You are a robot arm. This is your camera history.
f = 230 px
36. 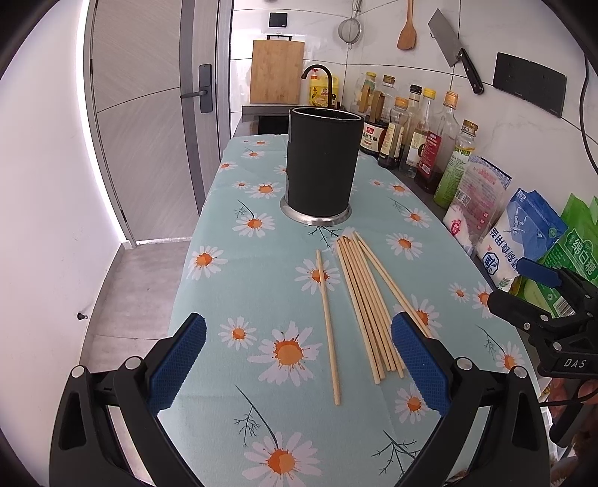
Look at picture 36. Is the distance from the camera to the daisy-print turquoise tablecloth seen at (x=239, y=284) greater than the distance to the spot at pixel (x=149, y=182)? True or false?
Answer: false
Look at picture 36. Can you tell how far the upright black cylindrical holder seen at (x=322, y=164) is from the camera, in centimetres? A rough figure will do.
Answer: 29 centimetres
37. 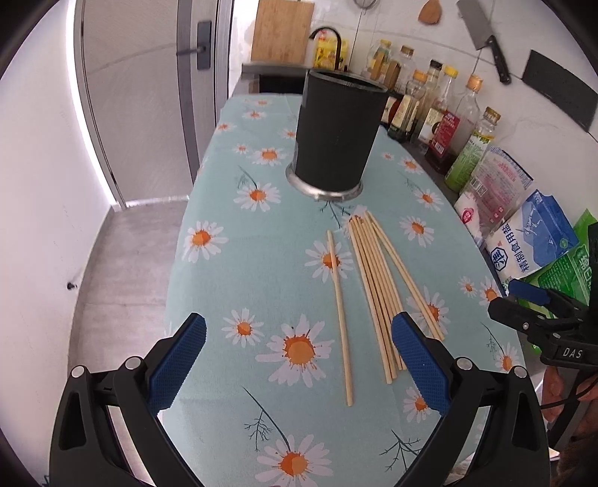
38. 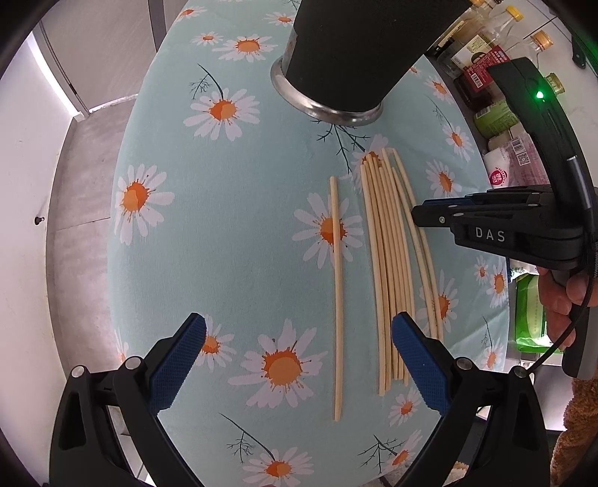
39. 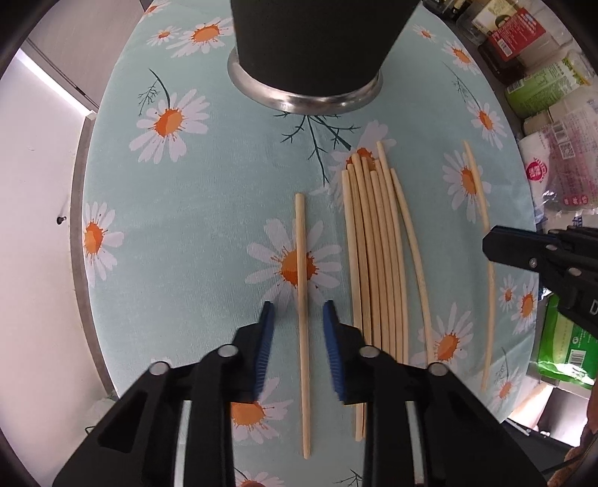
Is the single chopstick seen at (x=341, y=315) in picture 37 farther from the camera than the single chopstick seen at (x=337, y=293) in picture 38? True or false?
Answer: true
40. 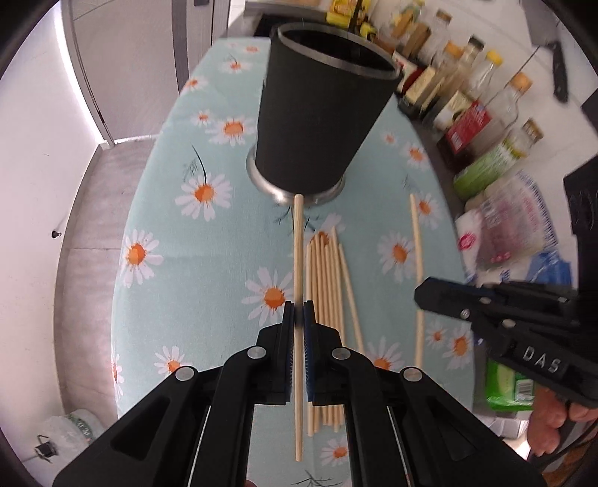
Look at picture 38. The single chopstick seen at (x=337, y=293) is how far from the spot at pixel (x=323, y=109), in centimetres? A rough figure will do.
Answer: 15 centimetres
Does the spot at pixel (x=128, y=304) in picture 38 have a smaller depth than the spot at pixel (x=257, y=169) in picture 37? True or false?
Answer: true
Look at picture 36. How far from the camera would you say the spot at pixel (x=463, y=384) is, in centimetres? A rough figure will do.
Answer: 5 centimetres
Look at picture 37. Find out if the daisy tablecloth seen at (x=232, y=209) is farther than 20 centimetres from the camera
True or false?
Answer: true
